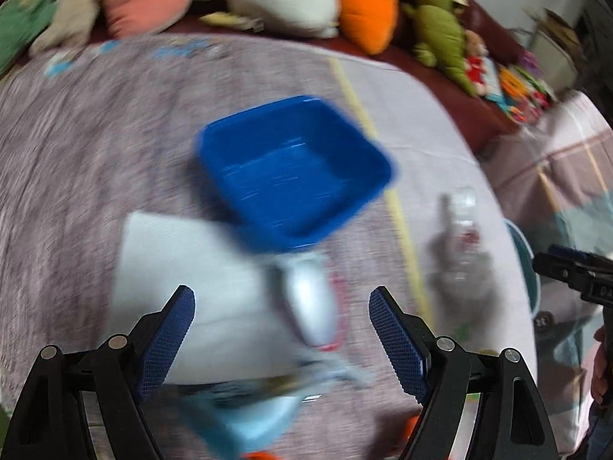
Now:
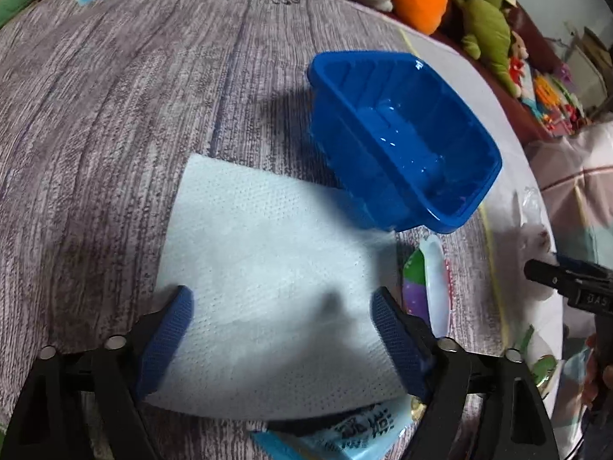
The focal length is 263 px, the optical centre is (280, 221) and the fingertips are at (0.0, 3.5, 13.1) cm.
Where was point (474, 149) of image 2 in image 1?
[373, 168]
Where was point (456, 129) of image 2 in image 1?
[354, 153]
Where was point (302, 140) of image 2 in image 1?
[211, 190]
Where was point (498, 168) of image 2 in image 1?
[391, 182]
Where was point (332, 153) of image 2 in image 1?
[229, 199]
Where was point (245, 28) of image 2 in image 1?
[178, 94]
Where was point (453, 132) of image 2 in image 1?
[352, 156]
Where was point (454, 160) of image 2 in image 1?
[358, 180]
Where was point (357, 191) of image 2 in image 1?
[253, 226]
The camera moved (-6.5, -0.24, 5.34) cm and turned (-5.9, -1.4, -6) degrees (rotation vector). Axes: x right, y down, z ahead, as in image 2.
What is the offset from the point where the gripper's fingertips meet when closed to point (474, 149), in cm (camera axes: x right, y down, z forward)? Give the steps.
Same point in image 1: (373, 168)
Lens distortion: too large to triangulate
Depth by eye ≈ 17.1 cm
Right of the camera ≈ 16.4 cm
Down from the camera ≈ -6.1 cm
From the fingertips = (right, down, depth) − fingertips = (16.4, -6.1, 17.1) − (0.0, 3.5, 13.1) = (16.4, -9.6, 4.0) cm
Between the fingers? no
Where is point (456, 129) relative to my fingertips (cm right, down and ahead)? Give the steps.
Same point in image 1: (354, 153)
Lens distortion: too large to triangulate
Depth by eye ≈ 18.0 cm
Right of the camera ≈ 15.2 cm
Down from the camera ≈ -8.0 cm
From the fingertips = (right, down, depth) − fingertips = (15.2, -8.0, 18.0) − (0.0, 3.5, 13.1) = (15.2, -11.5, 4.9) cm
Between the fingers? no
